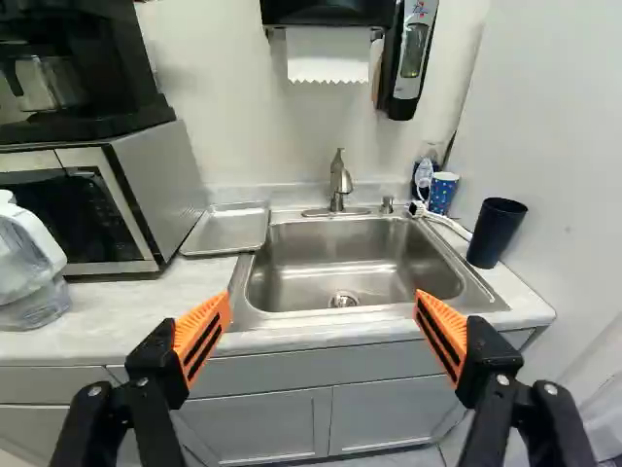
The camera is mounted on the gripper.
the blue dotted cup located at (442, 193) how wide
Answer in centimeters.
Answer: 8.1 cm.
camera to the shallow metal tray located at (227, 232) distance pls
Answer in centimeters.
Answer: 76.0 cm.
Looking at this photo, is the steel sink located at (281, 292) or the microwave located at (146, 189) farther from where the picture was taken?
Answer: The steel sink.
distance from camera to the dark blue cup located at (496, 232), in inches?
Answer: 21.7 in.
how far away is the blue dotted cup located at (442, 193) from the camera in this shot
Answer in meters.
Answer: 0.790 m.
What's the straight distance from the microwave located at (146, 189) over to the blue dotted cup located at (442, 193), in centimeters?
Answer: 85.5 cm.
